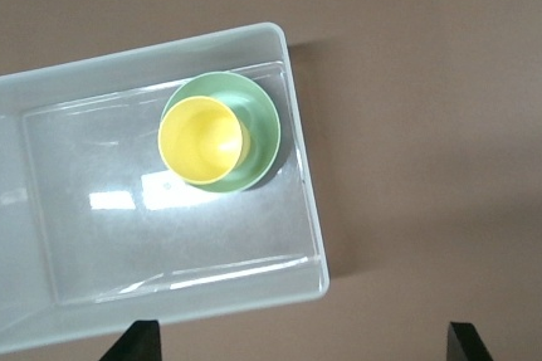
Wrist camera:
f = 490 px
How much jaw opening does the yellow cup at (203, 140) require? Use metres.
0.075 metres

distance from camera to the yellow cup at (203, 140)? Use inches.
17.4 inches

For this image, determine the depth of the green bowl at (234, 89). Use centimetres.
47.0 centimetres

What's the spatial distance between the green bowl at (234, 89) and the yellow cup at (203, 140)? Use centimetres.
6.1 centimetres

